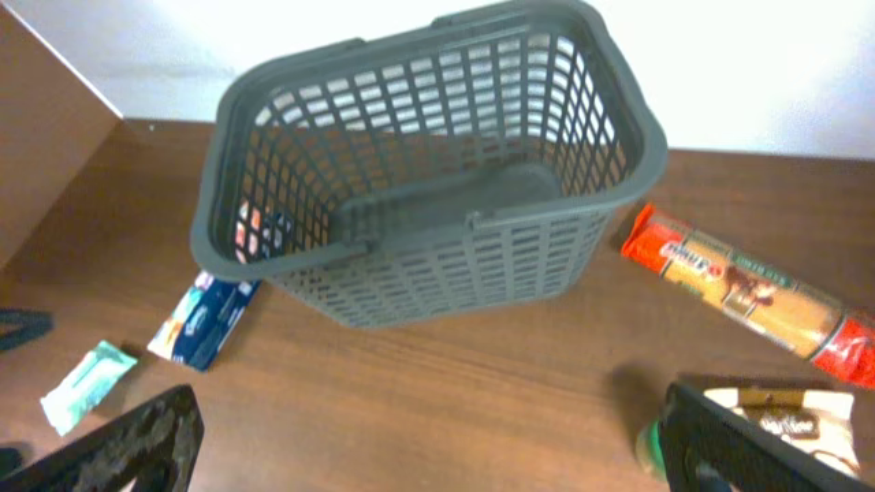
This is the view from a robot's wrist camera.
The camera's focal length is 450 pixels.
Determine whether the teal wipes packet at pixel 86,384 is narrower than 2 centimetres.
Answer:
No.
Where along the depth axis is the teal wipes packet at pixel 86,384, counting from the camera? (Unit: cm)
Answer:
The teal wipes packet at pixel 86,384 sits about 63.2 centimetres away.
